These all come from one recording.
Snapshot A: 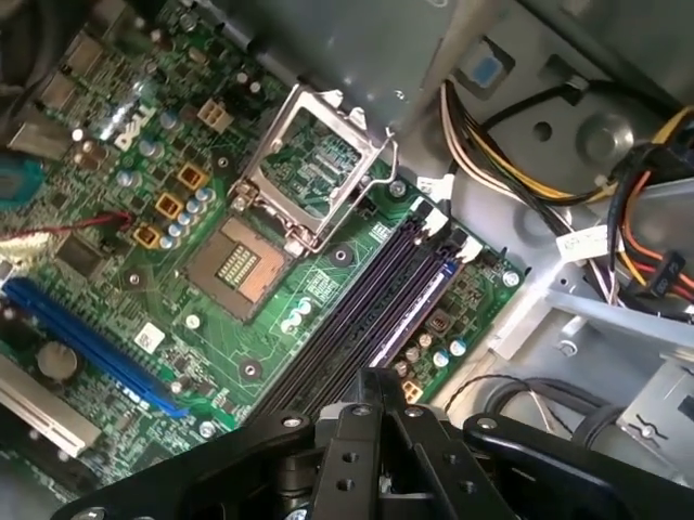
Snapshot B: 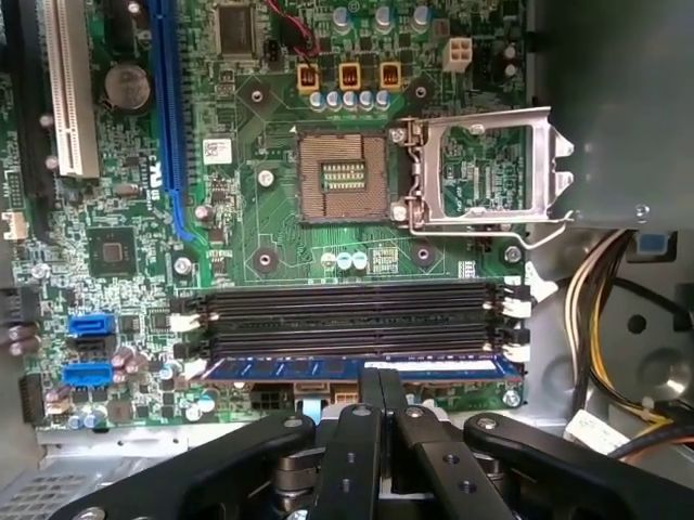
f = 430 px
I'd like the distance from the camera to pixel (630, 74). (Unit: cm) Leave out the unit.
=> 14.1
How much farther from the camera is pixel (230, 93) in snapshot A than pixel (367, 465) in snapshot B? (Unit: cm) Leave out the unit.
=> 12.2
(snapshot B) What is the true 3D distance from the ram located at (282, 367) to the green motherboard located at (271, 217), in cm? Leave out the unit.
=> 6.9
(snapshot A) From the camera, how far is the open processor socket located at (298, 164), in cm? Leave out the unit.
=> 21.1
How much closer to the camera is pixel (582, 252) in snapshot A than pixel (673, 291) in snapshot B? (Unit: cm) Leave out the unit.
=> 3.0
